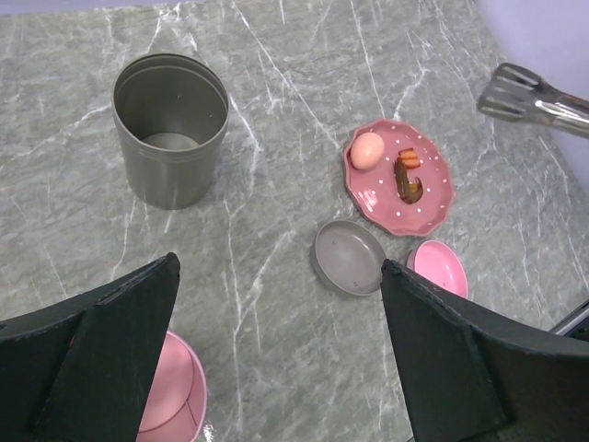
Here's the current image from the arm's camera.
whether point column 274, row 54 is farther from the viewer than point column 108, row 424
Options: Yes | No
Yes

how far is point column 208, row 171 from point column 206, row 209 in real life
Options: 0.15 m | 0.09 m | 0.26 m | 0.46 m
0.09 m

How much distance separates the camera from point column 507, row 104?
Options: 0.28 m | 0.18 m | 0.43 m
0.43 m

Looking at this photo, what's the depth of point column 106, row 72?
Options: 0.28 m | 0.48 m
0.48 m

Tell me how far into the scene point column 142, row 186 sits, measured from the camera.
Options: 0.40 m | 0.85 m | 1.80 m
0.40 m

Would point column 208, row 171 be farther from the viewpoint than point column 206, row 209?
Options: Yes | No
No

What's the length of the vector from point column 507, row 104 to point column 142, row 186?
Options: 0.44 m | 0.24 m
0.44 m

